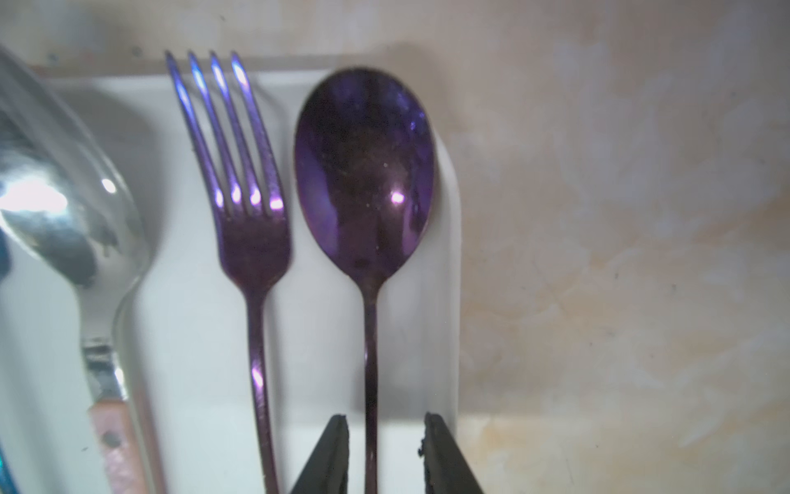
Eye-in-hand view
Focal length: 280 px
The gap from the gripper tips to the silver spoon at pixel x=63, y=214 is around 4.5in.
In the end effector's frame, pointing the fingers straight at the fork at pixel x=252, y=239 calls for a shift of 1.9in left and 2.1in up.
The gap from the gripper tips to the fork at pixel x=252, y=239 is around 2.9in.
